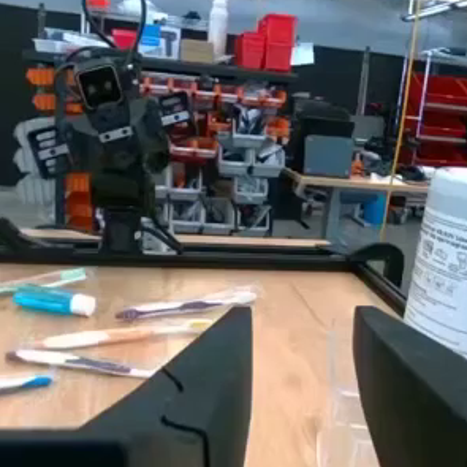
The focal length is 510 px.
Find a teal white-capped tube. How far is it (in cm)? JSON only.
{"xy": [37, 298], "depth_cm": 57.6}
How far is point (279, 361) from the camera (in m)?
0.519
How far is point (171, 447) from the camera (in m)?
0.046
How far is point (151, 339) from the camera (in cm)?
53.8
